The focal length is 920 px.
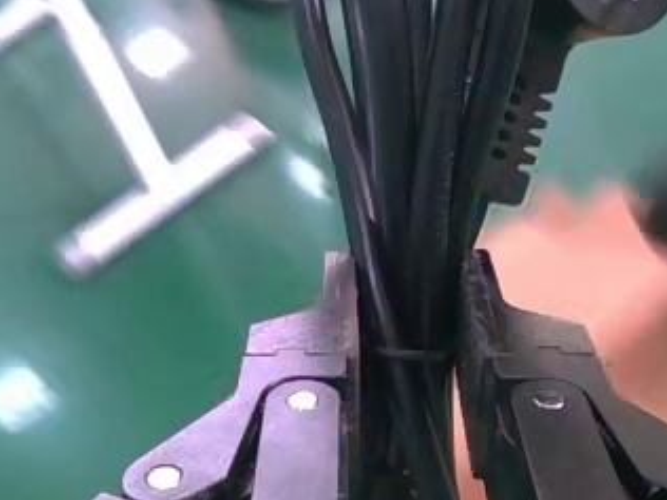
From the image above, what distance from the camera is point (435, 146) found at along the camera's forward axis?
14.6 cm

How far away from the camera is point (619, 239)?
21.64 inches

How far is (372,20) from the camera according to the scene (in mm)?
143

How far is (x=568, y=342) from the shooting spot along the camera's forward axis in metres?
0.137

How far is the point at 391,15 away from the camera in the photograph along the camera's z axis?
143 millimetres

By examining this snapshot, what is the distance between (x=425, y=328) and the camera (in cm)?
15.3

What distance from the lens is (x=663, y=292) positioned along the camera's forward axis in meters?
0.522
